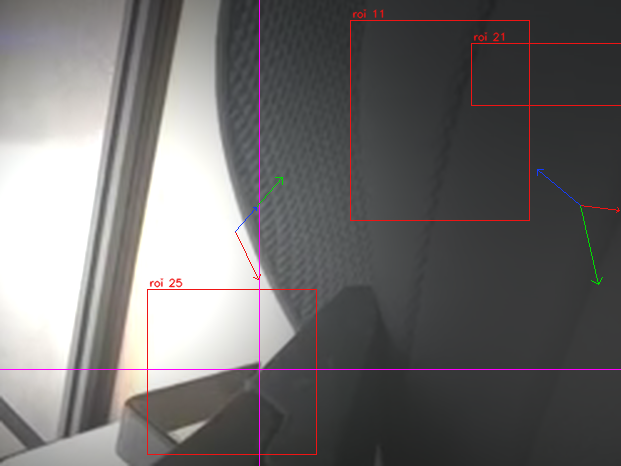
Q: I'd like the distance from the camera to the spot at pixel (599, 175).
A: 6.9 centimetres.
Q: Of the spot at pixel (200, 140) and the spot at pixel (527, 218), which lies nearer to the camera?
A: The spot at pixel (527, 218).
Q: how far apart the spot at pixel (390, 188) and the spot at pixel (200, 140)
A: 32.8 centimetres.
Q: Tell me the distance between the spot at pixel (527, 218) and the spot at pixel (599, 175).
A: 0.9 centimetres.
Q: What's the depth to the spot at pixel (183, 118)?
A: 41.7 centimetres.
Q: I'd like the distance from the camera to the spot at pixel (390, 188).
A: 8.9 centimetres.
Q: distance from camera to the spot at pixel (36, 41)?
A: 211.0 centimetres.
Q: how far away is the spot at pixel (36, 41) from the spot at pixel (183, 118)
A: 186.1 centimetres.
